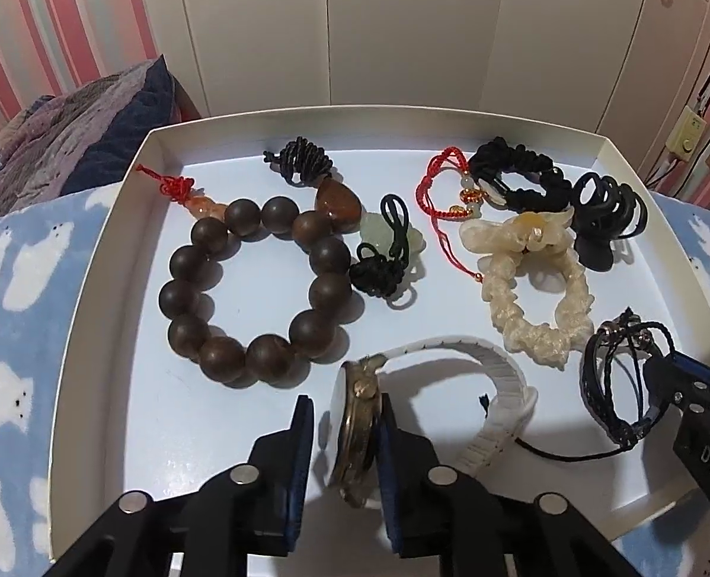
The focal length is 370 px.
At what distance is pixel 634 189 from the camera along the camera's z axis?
0.650ft

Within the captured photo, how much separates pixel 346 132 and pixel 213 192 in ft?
0.293

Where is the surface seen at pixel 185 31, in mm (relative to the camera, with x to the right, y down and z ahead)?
(-377, -606, 623)

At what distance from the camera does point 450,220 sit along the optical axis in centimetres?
19.6

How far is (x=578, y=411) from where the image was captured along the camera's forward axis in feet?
0.464

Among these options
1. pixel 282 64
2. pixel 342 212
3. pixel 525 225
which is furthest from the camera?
pixel 282 64

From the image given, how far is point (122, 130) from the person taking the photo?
0.622 metres

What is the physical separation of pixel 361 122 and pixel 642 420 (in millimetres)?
229

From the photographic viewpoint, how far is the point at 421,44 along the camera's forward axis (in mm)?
719

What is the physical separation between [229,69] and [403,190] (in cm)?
78.0

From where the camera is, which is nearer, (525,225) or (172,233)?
(525,225)

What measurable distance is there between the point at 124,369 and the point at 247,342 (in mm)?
62

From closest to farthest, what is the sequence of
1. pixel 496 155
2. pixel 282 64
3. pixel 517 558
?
pixel 517 558, pixel 496 155, pixel 282 64

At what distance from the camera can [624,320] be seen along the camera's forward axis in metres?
0.148

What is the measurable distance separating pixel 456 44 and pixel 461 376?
34.20 inches

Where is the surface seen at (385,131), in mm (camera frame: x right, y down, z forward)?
(20, -100, 217)

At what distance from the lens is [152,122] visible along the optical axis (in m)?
0.657

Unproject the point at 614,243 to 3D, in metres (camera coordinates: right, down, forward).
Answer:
(0.174, -0.033, 0.200)

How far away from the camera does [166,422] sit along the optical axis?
133 mm

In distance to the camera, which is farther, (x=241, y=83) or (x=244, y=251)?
(x=241, y=83)

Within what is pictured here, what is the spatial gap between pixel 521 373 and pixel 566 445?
52mm

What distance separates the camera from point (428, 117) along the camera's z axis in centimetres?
21.0

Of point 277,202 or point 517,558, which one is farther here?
point 277,202
